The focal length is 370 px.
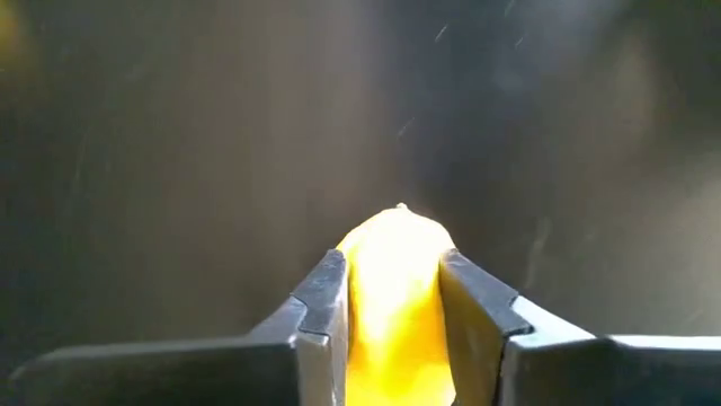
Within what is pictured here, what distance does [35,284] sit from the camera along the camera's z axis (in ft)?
0.482

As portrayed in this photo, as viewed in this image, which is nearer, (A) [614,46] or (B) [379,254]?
(B) [379,254]

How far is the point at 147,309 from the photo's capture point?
14.6 cm

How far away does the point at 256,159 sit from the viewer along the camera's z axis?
0.156 metres

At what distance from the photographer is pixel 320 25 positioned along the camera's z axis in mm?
165

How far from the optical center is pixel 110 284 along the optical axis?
14.7 centimetres

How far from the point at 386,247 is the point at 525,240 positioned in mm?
79

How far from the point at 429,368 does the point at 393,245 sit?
0.106 feet

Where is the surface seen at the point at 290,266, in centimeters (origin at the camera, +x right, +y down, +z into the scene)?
(-3.2, 2.6, 14.9)

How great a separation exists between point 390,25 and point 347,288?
0.128 m

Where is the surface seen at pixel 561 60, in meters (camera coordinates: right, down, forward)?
(0.087, -0.064, 0.163)

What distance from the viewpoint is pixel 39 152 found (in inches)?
6.13

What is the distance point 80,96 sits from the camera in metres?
0.159

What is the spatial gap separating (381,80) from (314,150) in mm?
43

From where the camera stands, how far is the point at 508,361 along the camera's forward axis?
0.061 m

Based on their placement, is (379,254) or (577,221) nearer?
(379,254)
